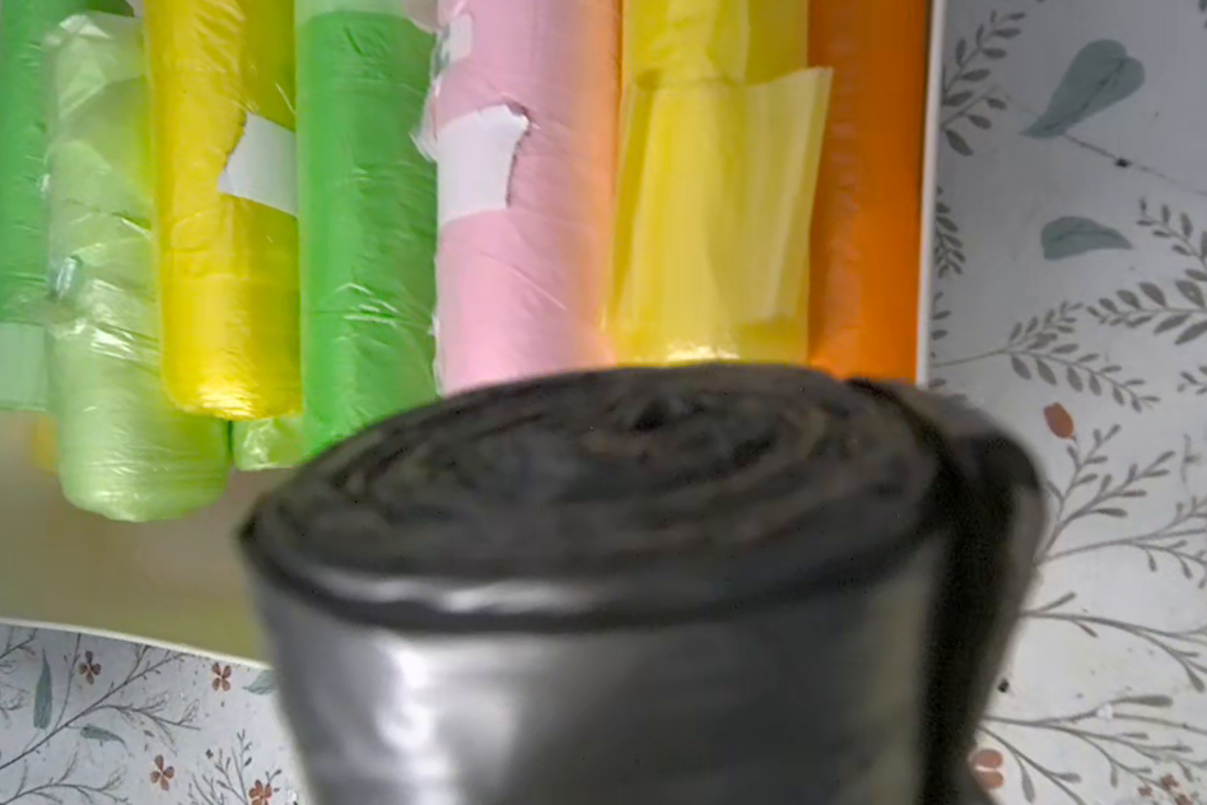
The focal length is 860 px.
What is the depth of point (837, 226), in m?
0.22
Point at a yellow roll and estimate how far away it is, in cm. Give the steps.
Position in the image: (719, 83)
Endpoints: (624, 58), (808, 64)
Size in pixels = √((808 - 624)² + (64 - 58)²) = 184 px
Real size ≈ 4.3 cm
Distance from the camera = focal length × real size / size in pixels = 860 × 4.3 / 184 = 20.1 cm
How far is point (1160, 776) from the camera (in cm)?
23.2
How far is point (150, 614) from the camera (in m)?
0.30
